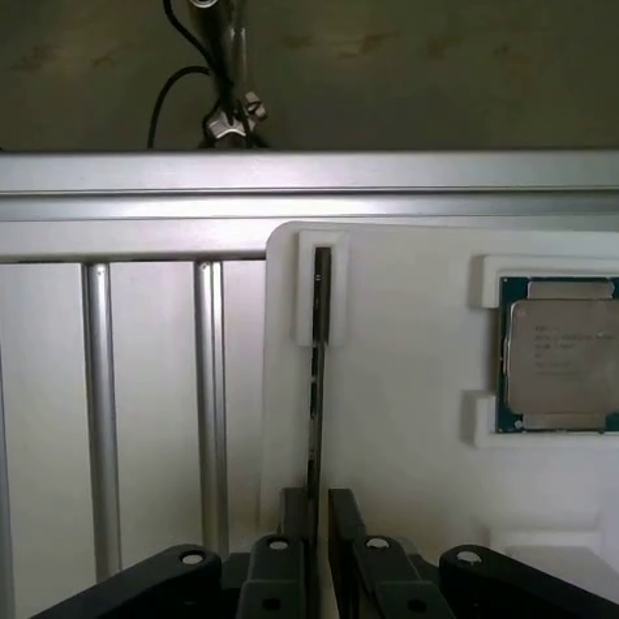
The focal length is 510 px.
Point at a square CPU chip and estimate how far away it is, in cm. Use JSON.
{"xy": [566, 348], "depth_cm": 16.4}
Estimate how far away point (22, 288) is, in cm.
18.1
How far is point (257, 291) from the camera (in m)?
0.18
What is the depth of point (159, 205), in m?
0.18
